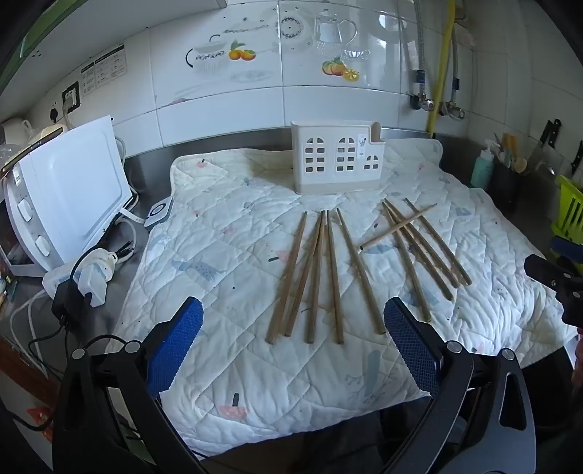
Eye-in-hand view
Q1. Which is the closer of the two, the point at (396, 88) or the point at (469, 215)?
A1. the point at (469, 215)

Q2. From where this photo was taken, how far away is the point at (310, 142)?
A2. approx. 39.1 centimetres

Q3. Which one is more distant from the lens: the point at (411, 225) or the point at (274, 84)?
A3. the point at (274, 84)

